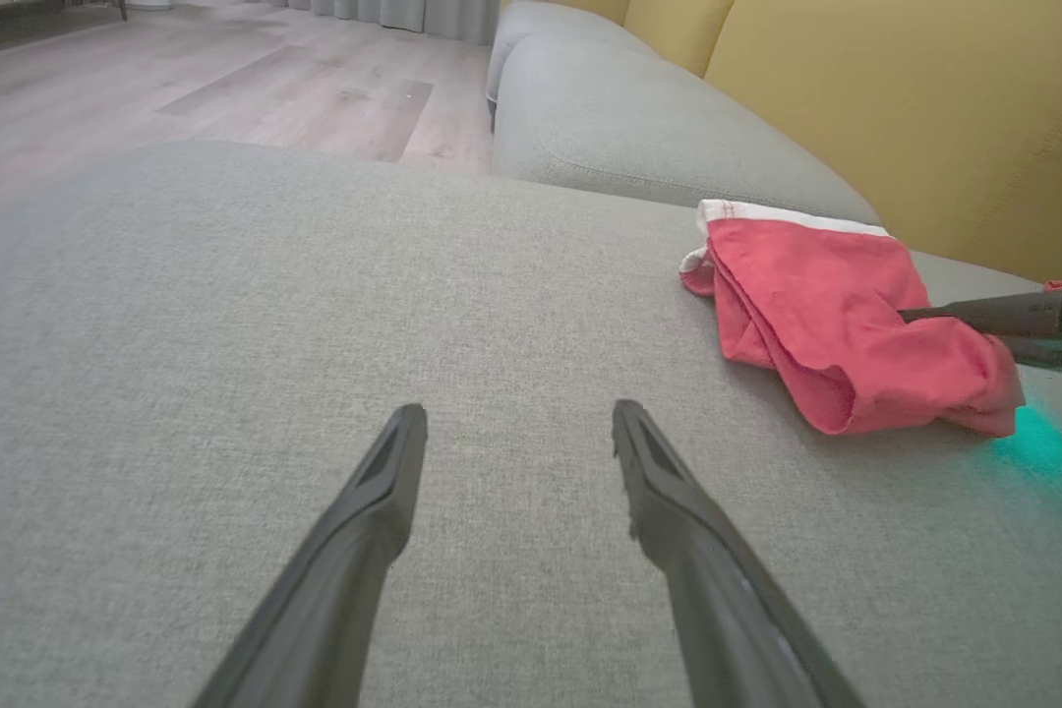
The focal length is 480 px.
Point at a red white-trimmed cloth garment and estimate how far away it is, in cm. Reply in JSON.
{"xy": [807, 278], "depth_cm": 25.4}
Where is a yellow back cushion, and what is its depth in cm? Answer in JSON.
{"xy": [677, 26], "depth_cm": 165.1}
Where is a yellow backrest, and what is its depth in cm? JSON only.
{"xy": [965, 101], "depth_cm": 63.7}
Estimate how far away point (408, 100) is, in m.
1.896
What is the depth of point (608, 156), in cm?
63.3
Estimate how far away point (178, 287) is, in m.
0.233
